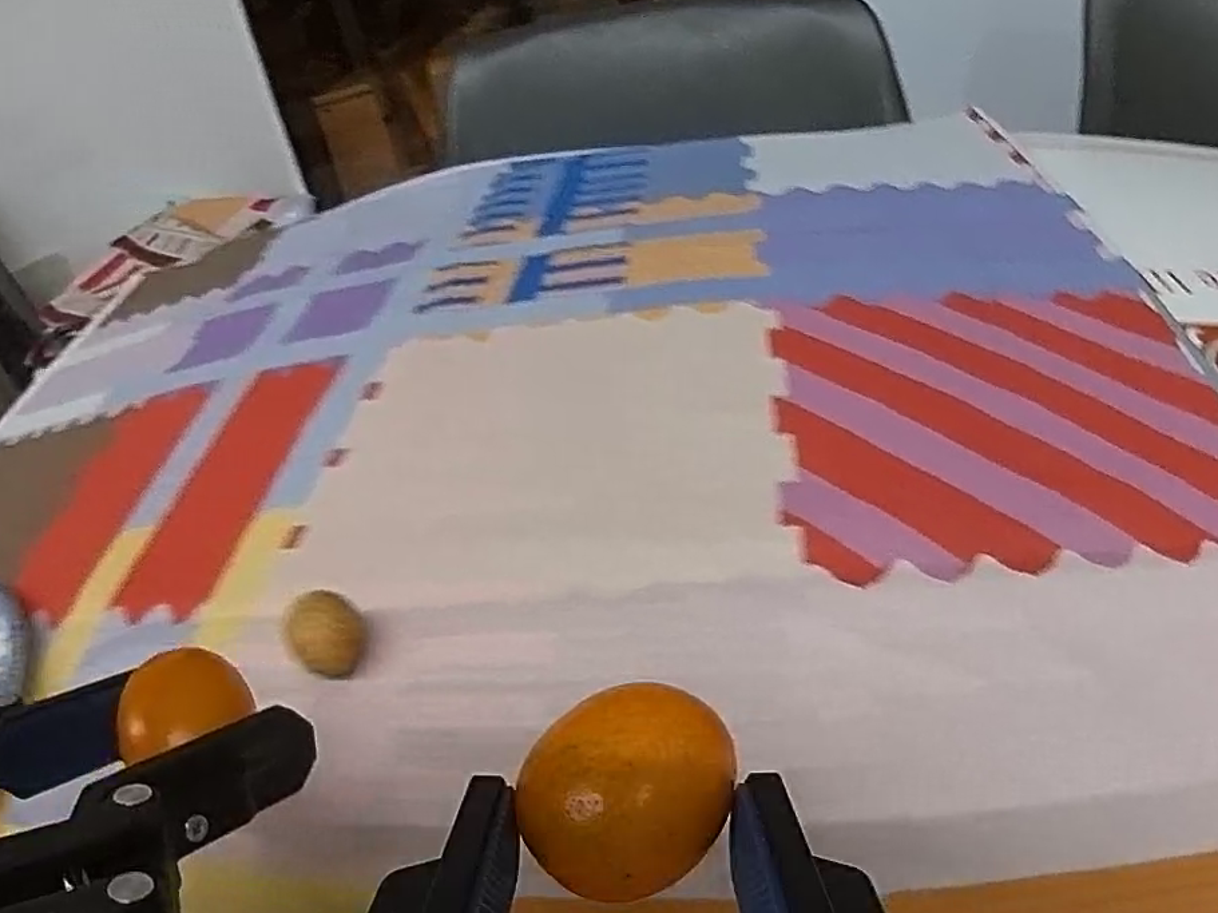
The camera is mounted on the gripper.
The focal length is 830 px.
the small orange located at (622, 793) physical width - 3 cm
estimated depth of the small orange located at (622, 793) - 11 cm
